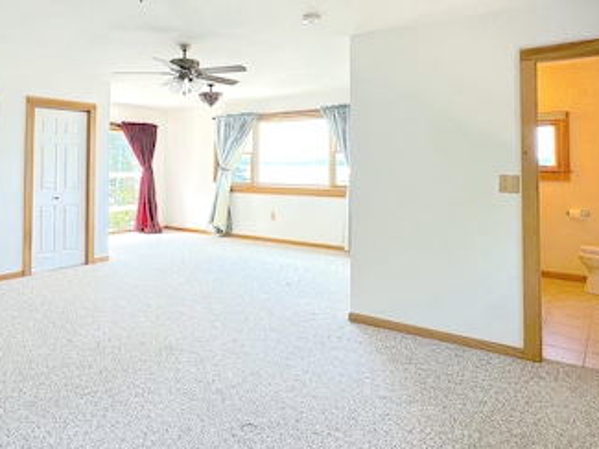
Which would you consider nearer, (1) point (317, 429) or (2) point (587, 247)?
(1) point (317, 429)

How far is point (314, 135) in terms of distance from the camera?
7.61 meters

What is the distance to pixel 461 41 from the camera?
3477 mm

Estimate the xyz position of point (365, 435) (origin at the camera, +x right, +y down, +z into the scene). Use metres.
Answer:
(0.27, 0.90, 2.48)

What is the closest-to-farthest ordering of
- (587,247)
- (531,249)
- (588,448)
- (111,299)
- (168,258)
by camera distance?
(588,448)
(531,249)
(111,299)
(587,247)
(168,258)

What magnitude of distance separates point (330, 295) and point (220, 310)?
1.10 metres

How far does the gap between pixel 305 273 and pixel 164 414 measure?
3.34 metres

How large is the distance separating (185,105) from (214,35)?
4818mm

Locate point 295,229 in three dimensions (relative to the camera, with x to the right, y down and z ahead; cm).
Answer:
(-10, 2, 774)

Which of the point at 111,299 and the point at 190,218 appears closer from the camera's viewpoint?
the point at 111,299

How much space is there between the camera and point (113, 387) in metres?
2.84

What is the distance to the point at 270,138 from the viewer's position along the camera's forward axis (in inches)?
315

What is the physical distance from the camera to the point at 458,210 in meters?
3.62

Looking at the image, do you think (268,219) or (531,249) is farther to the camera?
(268,219)

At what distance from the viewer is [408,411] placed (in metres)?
2.73

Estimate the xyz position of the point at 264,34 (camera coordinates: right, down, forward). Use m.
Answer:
(-0.28, -1.52, 3.86)

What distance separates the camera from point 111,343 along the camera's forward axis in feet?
11.4

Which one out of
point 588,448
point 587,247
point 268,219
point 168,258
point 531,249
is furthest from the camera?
point 268,219

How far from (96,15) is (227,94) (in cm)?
430

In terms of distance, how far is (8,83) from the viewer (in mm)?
4729

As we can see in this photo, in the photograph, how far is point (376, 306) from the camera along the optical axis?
4005 millimetres

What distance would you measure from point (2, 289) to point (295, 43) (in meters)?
3.54

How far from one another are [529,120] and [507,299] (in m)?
1.14
